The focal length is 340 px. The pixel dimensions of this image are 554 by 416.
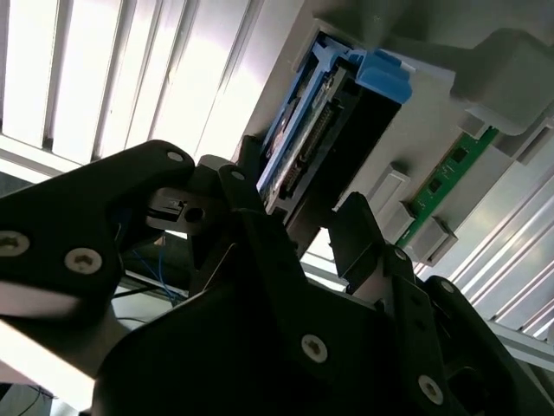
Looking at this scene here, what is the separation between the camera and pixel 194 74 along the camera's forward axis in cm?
25.4

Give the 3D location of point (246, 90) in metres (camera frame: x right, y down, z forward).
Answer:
(-0.023, -0.088, 0.260)

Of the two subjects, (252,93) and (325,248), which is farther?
(325,248)

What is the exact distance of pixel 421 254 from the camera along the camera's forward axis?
30.2cm

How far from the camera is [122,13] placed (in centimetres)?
23.5

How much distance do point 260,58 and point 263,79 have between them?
0.048 feet

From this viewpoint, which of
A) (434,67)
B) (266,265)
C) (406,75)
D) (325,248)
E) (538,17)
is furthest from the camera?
(325,248)

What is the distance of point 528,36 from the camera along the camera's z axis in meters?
0.112

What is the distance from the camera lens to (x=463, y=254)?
0.332m

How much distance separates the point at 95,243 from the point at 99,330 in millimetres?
17

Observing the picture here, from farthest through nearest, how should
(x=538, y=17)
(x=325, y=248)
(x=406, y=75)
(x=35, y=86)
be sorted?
(x=325, y=248) → (x=35, y=86) → (x=538, y=17) → (x=406, y=75)

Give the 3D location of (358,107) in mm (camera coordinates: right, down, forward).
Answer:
(27, -32, 112)

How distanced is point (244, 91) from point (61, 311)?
0.743 ft

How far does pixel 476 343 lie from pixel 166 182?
0.322 ft

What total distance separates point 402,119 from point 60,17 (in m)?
0.258

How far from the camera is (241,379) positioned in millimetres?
61

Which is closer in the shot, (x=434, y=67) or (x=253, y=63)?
(x=434, y=67)

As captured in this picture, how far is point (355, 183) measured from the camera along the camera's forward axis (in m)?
0.286

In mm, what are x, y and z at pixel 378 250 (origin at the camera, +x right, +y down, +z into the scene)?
(37, 16, 122)

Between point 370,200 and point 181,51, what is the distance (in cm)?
18.8

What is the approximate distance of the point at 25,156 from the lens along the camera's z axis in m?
0.290

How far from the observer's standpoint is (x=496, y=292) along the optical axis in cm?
35.5

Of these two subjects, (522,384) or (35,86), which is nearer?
(522,384)
